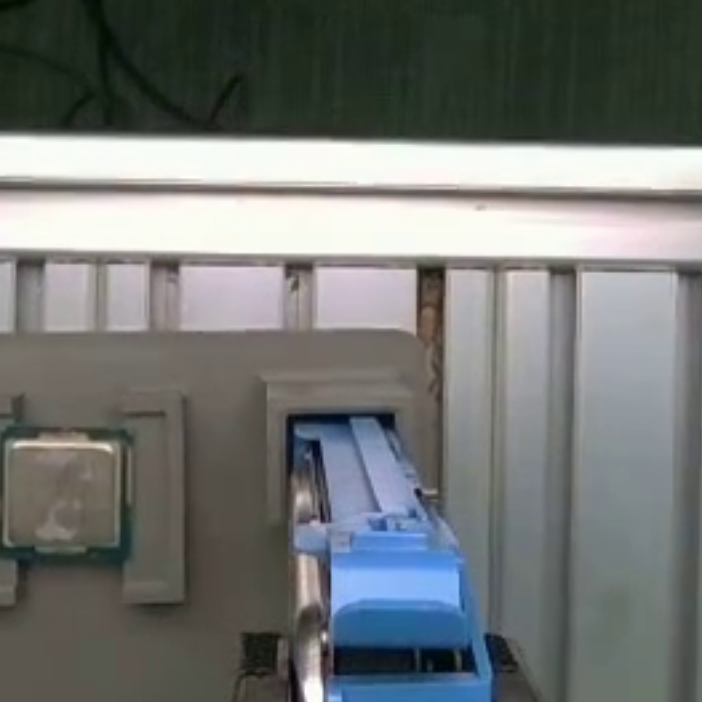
1. If a divider is placed between the disk and the square silver processor chip seen at (62,497), on which side of it in the image does the square silver processor chip seen at (62,497) end up, right or left? Return JSON.
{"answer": "left"}
2. In the OpenGL convention, where the camera looks down the negative z axis, which object has the more negative z value, the square silver processor chip seen at (62,497) or the disk? Return JSON.
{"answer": "the square silver processor chip"}
3. Interpolating halfway from the square silver processor chip seen at (62,497) toward the disk, is the new point to the right or left of where you started? Return JSON.
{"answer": "right"}
